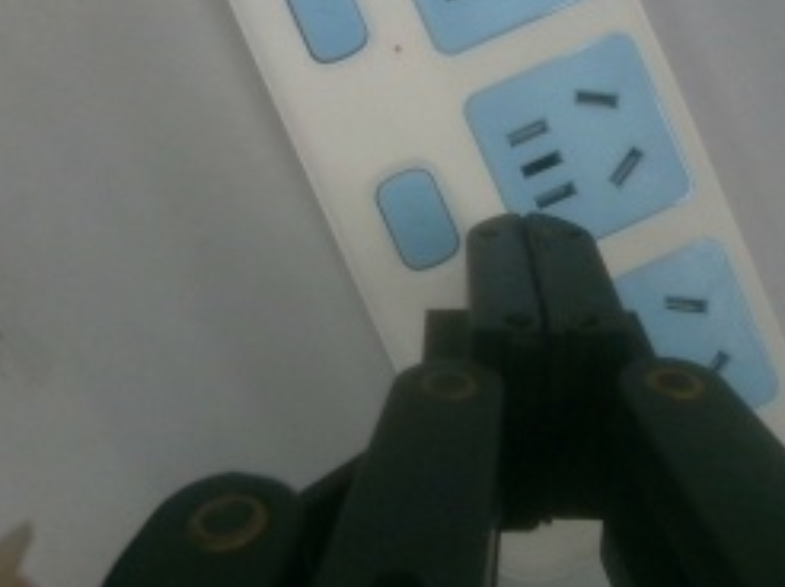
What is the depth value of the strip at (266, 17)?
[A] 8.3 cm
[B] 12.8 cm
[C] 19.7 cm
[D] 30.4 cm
B
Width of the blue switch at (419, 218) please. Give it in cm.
1.1 cm
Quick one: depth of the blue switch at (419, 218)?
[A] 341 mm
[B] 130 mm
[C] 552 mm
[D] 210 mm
B
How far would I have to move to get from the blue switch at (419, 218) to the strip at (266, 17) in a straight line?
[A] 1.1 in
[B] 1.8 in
B
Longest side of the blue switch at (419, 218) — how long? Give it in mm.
18 mm
